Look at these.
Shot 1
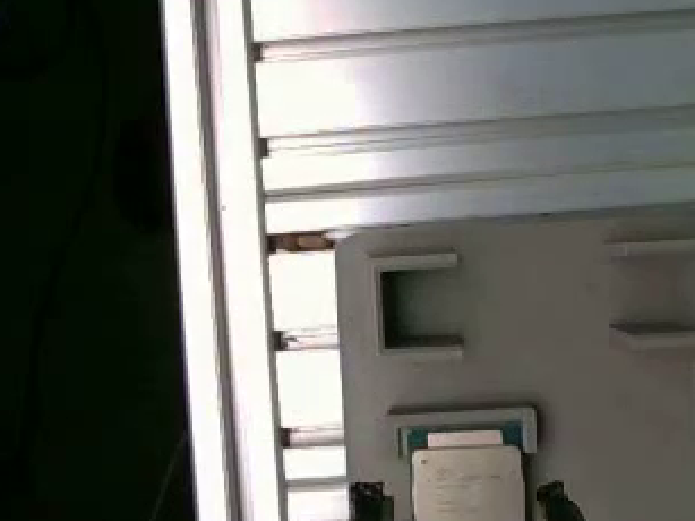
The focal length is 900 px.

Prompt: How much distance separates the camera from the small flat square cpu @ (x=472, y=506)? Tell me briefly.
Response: About 346 millimetres from the camera.

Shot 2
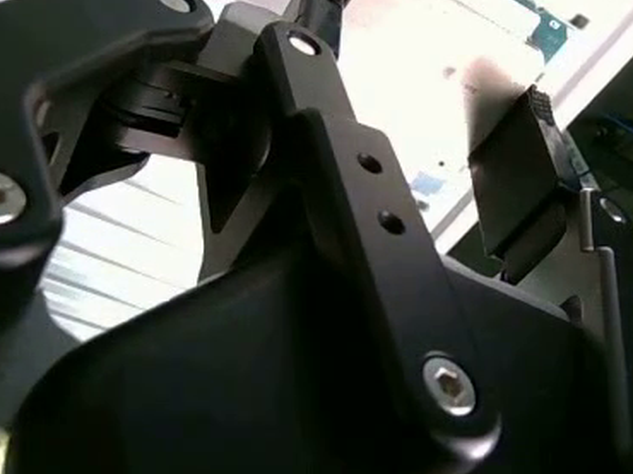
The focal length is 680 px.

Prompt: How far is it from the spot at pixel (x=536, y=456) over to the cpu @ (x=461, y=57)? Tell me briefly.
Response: About 90 millimetres, straight-line.

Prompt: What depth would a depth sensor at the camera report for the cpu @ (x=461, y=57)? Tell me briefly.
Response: The camera is 141 millimetres from the cpu @ (x=461, y=57).

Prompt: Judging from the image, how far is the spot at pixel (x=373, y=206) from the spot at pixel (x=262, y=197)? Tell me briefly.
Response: About 22 millimetres apart.

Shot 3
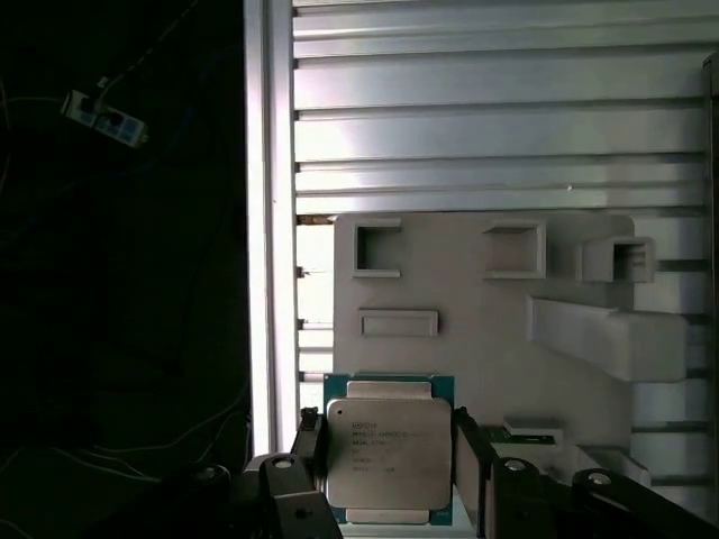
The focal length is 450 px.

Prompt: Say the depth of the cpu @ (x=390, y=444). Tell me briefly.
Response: Maybe 149 millimetres.

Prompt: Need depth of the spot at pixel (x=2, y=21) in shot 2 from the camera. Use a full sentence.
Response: The spot at pixel (x=2, y=21) in shot 2 sits about 85 millimetres away.

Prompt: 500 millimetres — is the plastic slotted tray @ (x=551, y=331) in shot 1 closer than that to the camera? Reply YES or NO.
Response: YES

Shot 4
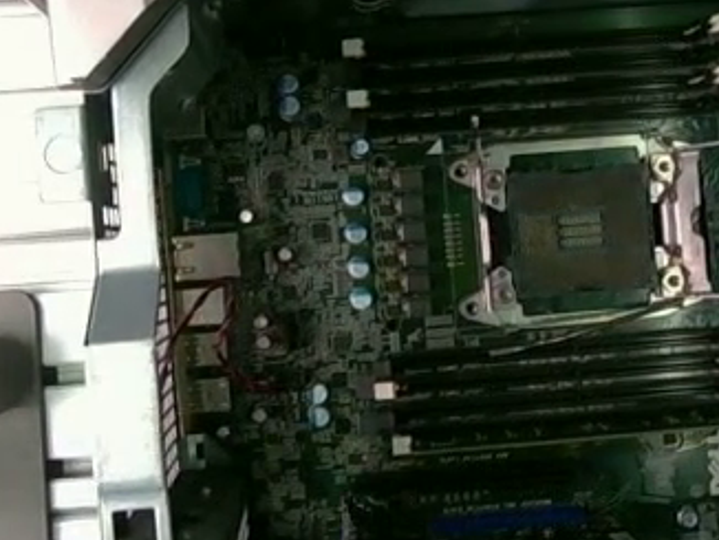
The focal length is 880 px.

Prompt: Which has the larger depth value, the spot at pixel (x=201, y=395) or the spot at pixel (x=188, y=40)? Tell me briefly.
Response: That's the spot at pixel (x=201, y=395).

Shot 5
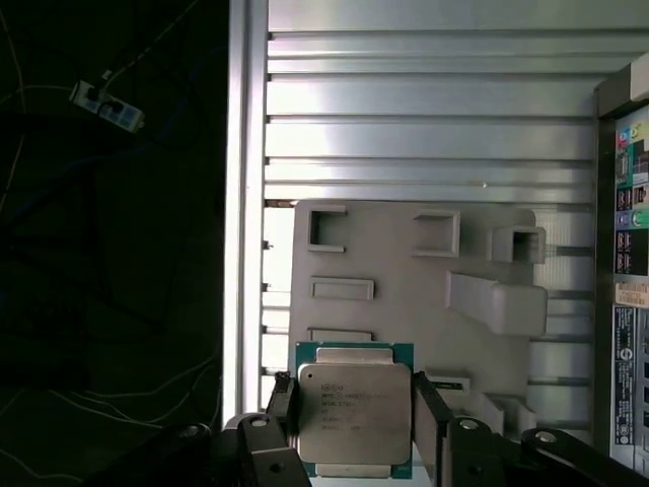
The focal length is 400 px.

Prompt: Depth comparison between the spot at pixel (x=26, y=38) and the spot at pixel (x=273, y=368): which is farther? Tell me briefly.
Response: The spot at pixel (x=26, y=38) lies farther out.

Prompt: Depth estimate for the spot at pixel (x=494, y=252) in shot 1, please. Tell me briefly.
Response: About 357 millimetres.

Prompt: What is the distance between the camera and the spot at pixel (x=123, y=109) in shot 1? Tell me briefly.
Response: I'd estimate 1198 millimetres.

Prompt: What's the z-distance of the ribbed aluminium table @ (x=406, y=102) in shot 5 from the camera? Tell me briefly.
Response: It's about 371 millimetres away.

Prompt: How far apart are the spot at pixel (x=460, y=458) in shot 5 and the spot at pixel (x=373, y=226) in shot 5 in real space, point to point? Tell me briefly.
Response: Straight line: 284 millimetres.

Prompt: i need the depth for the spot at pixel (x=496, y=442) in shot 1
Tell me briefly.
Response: Around 345 millimetres.

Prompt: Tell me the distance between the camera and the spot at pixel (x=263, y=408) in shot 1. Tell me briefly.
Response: Around 372 millimetres.

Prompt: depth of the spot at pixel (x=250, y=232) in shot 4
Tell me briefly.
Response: I'd say 349 millimetres.

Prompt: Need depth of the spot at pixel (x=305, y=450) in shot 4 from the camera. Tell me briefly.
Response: 353 millimetres from the camera.

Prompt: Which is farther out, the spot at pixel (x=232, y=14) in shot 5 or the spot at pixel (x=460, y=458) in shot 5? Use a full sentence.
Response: The spot at pixel (x=232, y=14) in shot 5 is the farther one.

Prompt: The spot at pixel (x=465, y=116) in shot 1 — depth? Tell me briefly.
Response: Roughly 362 millimetres from the viewpoint.

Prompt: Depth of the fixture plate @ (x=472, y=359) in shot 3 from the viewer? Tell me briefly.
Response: It's about 324 millimetres away.

